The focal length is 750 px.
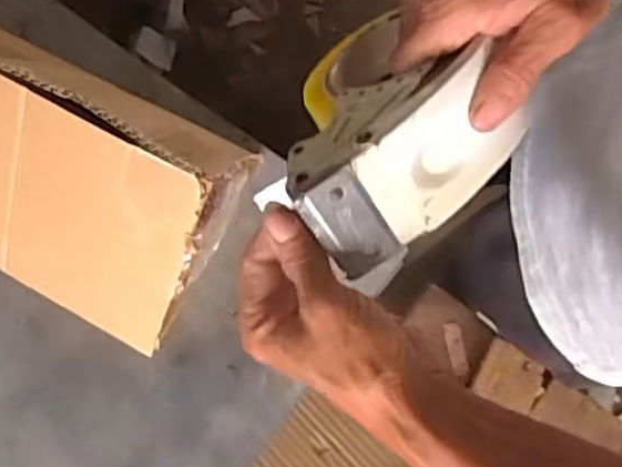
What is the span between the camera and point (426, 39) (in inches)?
15.32

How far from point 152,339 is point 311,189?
261 millimetres

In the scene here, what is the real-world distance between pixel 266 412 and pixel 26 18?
42.4cm

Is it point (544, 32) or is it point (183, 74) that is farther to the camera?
point (183, 74)

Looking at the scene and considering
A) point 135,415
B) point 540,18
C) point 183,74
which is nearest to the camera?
point 540,18

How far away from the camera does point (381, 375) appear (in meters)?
0.37

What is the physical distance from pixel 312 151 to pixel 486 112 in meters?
0.09

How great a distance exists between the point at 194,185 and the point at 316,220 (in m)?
0.12

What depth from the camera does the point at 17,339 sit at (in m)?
0.58

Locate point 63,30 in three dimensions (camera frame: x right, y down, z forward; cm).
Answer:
(-23.1, -19.1, 66.8)

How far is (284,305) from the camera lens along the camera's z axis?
40.7 cm

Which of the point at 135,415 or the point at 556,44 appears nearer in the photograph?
the point at 556,44

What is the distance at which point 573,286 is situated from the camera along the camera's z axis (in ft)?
1.77

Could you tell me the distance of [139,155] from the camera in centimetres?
46.5

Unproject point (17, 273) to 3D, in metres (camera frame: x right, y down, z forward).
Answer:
(-0.243, 0.034, 0.589)

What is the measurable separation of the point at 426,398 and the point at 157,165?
0.697 feet

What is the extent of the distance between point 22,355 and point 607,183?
1.435ft

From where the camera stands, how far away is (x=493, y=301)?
62.2cm

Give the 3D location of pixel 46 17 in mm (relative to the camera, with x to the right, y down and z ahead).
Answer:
(-251, -206, 673)

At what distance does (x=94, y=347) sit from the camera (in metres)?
0.59

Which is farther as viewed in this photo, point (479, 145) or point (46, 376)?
point (46, 376)

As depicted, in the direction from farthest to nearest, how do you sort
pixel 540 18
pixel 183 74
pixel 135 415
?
pixel 183 74
pixel 135 415
pixel 540 18

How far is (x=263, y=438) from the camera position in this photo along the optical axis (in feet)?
1.95
